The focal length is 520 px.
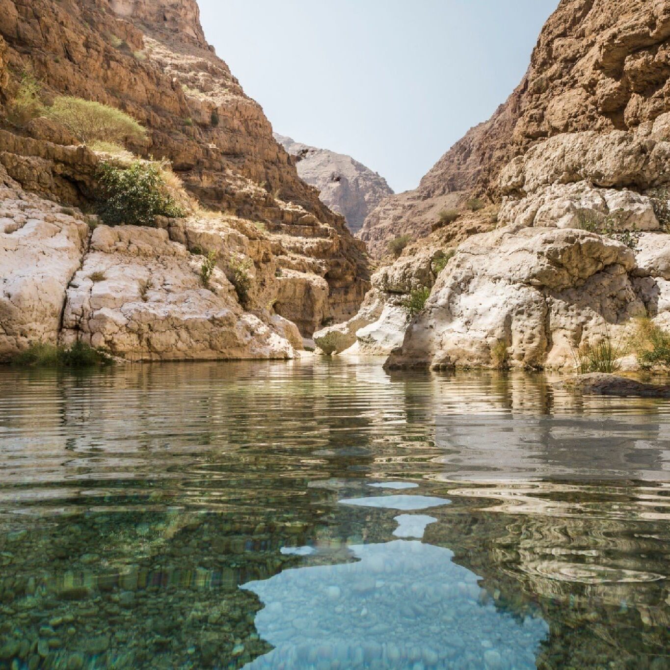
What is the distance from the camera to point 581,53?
28453 millimetres

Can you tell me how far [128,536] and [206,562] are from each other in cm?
31

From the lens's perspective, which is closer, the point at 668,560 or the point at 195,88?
the point at 668,560

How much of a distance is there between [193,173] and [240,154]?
40.2ft

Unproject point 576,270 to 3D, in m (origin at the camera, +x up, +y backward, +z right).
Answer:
(1.33, -10.69, 4.98)

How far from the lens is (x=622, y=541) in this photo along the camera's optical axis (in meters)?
1.38

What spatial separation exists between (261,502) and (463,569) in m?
0.78

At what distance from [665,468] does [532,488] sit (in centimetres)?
78

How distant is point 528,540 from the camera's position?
54.7 inches

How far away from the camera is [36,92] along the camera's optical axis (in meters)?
26.1

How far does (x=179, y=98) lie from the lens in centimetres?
4809

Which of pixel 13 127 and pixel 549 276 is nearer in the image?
pixel 549 276

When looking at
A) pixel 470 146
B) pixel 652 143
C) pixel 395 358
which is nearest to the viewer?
pixel 395 358

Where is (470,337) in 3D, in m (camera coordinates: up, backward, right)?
(-0.06, -11.30, 2.97)

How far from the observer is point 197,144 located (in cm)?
4566

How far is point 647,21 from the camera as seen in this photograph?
22250mm

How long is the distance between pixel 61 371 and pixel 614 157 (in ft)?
63.7

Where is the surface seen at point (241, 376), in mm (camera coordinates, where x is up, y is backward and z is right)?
(-761, -9555, -1720)

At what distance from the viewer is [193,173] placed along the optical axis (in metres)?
44.2

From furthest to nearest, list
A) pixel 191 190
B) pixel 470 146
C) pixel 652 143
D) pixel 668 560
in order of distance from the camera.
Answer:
pixel 470 146, pixel 191 190, pixel 652 143, pixel 668 560

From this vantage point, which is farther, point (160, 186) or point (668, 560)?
point (160, 186)

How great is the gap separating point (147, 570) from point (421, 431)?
241cm

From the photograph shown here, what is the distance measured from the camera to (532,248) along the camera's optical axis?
11.4m
